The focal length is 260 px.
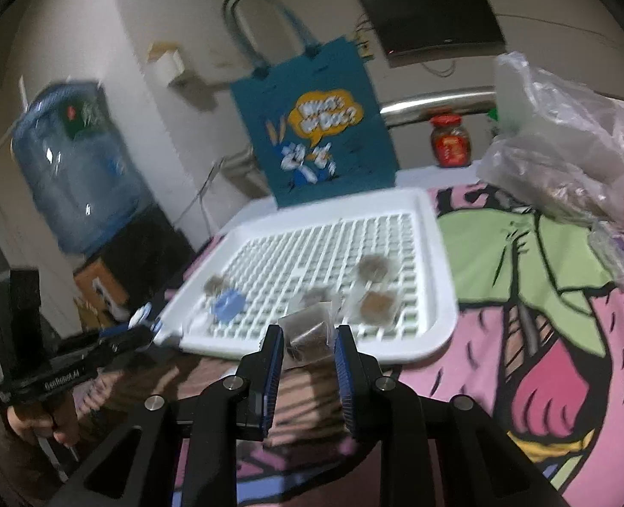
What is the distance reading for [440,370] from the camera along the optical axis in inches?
6.16

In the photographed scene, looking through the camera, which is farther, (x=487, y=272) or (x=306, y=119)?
(x=306, y=119)

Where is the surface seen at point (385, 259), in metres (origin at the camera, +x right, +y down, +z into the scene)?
(0.068, 0.005, 0.237)

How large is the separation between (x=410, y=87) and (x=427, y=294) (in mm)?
1505

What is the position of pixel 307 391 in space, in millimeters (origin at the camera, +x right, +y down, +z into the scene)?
(-3, 106, 182)

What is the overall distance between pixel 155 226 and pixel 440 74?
5.169 feet

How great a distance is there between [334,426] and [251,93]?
0.54 metres

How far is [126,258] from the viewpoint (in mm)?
452

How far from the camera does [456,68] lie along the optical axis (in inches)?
41.53

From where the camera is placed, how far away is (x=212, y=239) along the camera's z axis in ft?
1.76

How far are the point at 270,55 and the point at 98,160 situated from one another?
970mm

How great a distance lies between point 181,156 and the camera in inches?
20.81

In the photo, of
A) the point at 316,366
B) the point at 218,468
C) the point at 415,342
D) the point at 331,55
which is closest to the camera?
the point at 218,468

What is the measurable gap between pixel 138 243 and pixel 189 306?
297mm

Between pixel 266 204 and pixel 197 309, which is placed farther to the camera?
pixel 266 204

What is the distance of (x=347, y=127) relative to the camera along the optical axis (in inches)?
17.16

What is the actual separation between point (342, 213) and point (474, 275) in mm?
209

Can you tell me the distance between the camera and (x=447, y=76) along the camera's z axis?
1105 millimetres

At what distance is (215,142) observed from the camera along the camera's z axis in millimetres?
636

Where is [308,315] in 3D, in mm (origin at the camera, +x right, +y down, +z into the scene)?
(-2, 32, 135)

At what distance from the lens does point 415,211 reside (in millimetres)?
320

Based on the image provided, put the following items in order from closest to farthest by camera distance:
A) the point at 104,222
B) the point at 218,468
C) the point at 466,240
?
1. the point at 218,468
2. the point at 466,240
3. the point at 104,222

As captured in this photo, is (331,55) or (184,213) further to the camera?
(184,213)
